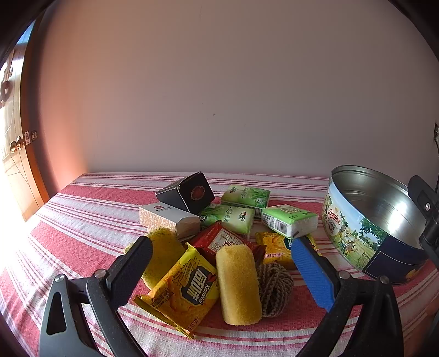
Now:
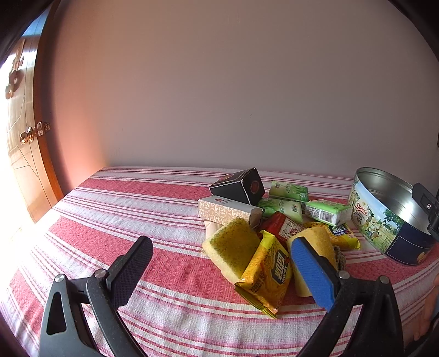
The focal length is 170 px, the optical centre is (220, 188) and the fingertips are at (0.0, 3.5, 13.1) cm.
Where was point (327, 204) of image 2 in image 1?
[285, 212]
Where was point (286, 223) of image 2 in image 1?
[220, 235]
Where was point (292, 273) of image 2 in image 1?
[218, 294]
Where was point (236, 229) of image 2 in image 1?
[157, 240]
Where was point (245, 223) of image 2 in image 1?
[170, 233]
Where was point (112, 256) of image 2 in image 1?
[71, 258]
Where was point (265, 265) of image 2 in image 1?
[174, 282]
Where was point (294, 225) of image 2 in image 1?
[230, 237]
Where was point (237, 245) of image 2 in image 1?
[156, 257]
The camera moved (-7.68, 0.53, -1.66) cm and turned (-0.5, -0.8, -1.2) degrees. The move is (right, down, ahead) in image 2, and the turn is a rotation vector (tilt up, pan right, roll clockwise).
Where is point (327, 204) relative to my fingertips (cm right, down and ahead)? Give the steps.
In image 1: (285, 212)
Lens distortion: too large to triangulate
Depth by eye ≈ 21.4 cm
Right of the camera ≈ 15.8 cm
Down from the camera ≈ 2.4 cm
Offset = (right, down, depth) - fingertips = (15.8, 2.4, 21.4) - (0.0, 3.5, 13.1) = (15.8, -1.1, 8.3) cm
Would closing now pinch that exact spot? no
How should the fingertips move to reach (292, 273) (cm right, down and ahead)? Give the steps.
In image 1: (218, 294)
Lens distortion: too large to triangulate
Depth by eye ≈ 14.4 cm
Right of the camera ≈ 7.2 cm
Down from the camera ≈ 8.6 cm
Offset = (right, down, depth) - fingertips = (7.2, 8.6, 14.4) - (0.0, 3.5, 13.1) = (7.2, 5.1, 1.3) cm
Would closing now pinch that exact spot? no
